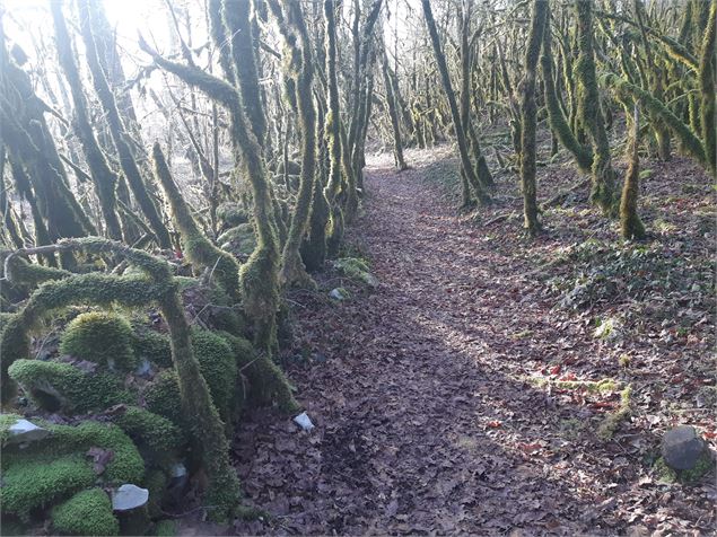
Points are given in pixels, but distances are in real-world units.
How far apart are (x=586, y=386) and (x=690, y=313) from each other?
77.8 inches

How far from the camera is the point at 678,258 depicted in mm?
8492

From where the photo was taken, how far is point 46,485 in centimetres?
397

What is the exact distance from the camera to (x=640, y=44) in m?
15.3

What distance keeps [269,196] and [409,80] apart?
1270 inches

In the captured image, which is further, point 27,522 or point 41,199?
point 41,199

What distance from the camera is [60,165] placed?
9594 millimetres

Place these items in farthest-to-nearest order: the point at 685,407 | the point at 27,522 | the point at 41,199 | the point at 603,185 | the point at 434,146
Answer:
the point at 434,146 > the point at 603,185 > the point at 41,199 > the point at 685,407 > the point at 27,522

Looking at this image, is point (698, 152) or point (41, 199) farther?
point (698, 152)

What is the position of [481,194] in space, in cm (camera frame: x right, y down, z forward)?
(413, -248, 1702)

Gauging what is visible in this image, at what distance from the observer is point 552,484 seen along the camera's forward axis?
5.56 metres

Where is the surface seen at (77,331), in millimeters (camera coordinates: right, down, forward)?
(-3052, 680, 5504)

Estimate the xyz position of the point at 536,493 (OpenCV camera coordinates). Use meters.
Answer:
(1.93, 2.43, 5.48)

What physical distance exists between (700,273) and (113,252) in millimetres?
8292

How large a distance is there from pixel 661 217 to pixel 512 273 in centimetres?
317

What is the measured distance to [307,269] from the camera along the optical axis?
38.2 ft

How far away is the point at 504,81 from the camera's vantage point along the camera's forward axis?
21219 millimetres

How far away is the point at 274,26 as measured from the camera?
9.76 meters

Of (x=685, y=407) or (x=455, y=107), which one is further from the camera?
(x=455, y=107)

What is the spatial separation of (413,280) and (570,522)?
813cm

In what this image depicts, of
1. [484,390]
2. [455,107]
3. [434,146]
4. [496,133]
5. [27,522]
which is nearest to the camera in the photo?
[27,522]

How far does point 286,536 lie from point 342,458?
4.73ft

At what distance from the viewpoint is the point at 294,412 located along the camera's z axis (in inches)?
272
